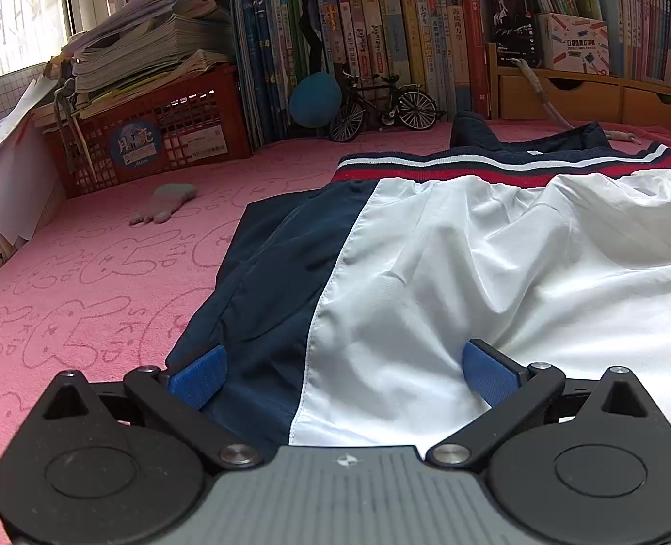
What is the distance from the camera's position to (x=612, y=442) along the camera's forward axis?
5.2 centimetres

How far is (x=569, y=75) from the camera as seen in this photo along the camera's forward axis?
0.406 meters

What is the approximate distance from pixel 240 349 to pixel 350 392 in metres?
0.050

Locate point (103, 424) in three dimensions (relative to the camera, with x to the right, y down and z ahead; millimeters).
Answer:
(-52, 34, 63)

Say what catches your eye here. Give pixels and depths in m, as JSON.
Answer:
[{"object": "small grey toy", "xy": [164, 202], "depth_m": 0.369}, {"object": "pink cloth", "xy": [81, 287], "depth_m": 0.267}, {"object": "red crate", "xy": [154, 136], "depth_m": 0.474}, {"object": "model bicycle", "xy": [382, 107], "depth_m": 0.479}]

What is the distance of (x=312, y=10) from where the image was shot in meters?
0.407

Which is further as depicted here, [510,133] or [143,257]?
[510,133]

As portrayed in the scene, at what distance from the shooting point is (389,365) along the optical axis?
13.9 cm

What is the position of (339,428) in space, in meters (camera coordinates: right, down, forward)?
(0.001, 0.057, 0.124)

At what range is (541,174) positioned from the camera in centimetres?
21.5

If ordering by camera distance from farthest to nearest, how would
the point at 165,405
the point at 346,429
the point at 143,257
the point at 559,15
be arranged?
the point at 559,15 > the point at 143,257 > the point at 346,429 > the point at 165,405

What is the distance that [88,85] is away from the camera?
386 mm

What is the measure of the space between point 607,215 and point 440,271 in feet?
0.379

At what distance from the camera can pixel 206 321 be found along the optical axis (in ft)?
0.525

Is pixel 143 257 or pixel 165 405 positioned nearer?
pixel 165 405

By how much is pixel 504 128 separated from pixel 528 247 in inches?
14.65

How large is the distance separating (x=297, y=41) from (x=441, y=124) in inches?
9.53

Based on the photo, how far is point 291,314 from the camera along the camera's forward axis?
157 mm
